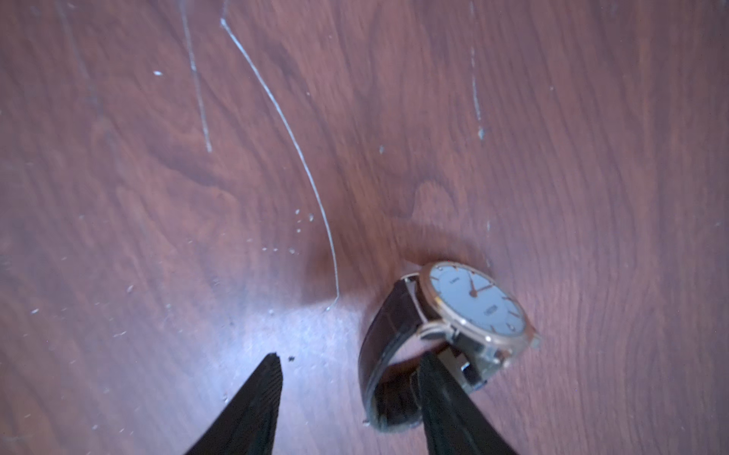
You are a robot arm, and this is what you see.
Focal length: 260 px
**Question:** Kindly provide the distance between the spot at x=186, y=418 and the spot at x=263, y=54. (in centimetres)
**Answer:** Close to 15.8 cm.

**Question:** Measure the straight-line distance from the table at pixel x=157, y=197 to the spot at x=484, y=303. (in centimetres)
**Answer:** About 13.1 cm, straight-line.

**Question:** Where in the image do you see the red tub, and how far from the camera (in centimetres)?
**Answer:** I don't see any red tub in this image.

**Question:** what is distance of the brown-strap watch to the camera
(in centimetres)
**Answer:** Its depth is about 8.8 cm.

